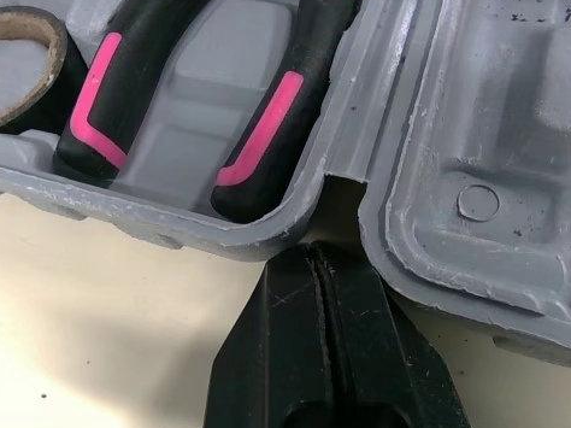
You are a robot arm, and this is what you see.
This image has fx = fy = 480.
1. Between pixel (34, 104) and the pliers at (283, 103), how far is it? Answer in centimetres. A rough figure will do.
approximately 5 cm
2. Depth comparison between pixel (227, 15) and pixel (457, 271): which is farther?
pixel (227, 15)
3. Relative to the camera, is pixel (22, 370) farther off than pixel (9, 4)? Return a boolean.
false
